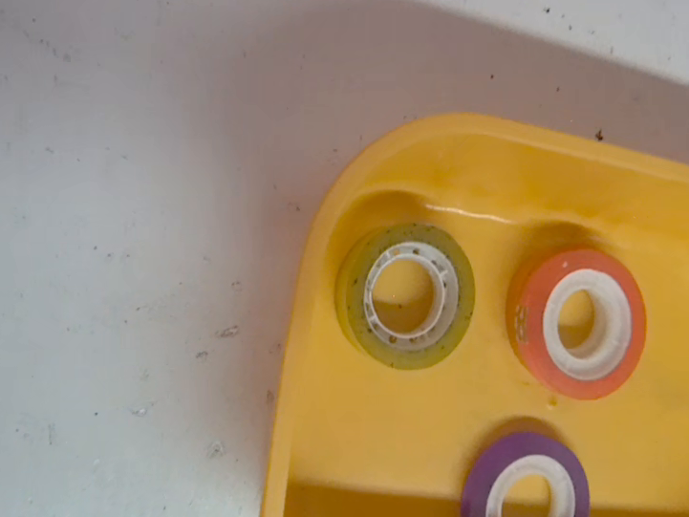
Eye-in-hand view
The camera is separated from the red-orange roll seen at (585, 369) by 9.9 in.
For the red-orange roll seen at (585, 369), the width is 2.2 in.
